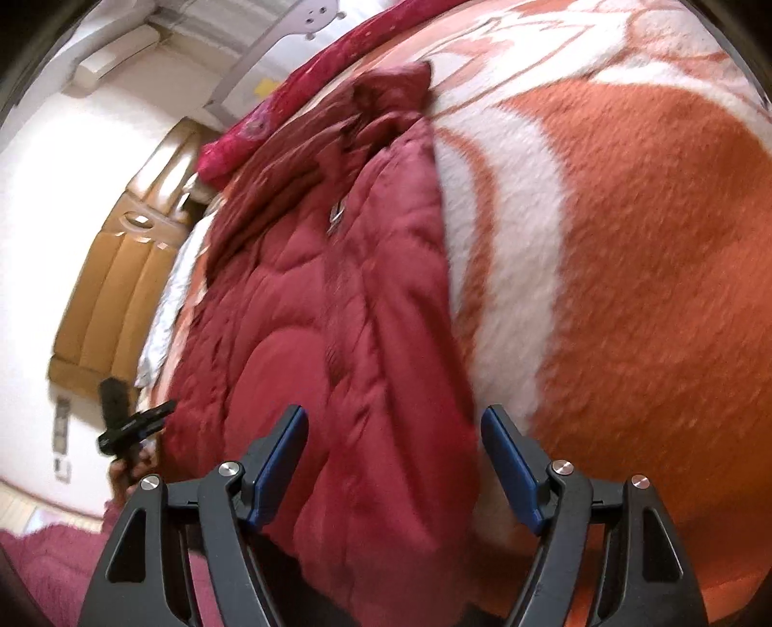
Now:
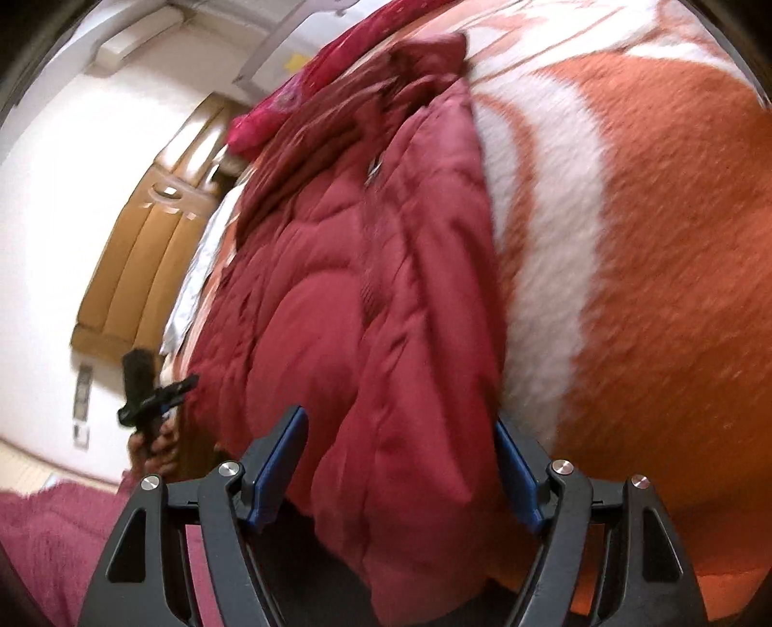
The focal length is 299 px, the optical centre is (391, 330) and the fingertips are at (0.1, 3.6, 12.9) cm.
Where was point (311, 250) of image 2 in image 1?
[278, 303]
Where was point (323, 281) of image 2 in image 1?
[290, 338]
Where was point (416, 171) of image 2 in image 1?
[375, 228]
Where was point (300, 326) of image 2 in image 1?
[270, 382]
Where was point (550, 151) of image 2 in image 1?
[511, 197]
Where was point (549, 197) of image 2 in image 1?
[508, 250]
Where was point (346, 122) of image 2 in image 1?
[308, 164]
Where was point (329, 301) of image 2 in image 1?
[296, 358]
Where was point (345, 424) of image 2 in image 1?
[319, 483]
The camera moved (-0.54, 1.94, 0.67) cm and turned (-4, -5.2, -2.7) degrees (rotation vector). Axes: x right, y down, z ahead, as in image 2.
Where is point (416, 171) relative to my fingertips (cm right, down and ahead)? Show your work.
Match in image 1: (375, 228)
Lens distortion: too large to triangulate
Depth ≈ 14.2 cm
Right of the camera ≈ 1.3 cm
Down from the camera ≈ -8.4 cm
From the fingertips = (right, down, depth) - fingertips = (1.3, -8.4, 14.2) - (0.1, 3.6, 12.9) = (1.2, -12.0, 1.3) cm
Between the fingers? no
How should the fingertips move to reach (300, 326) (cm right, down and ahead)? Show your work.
Match in image 1: (270, 382)
Lens distortion: too large to triangulate
Depth ≈ 16.4 cm
Right of the camera ≈ -5.2 cm
Down from the camera ≈ -0.2 cm
From the fingertips = (right, down, depth) - fingertips = (-5.2, -0.2, 16.4) - (0.1, 3.6, 12.9) = (-5.3, -3.8, 3.5) cm
Between the fingers? no
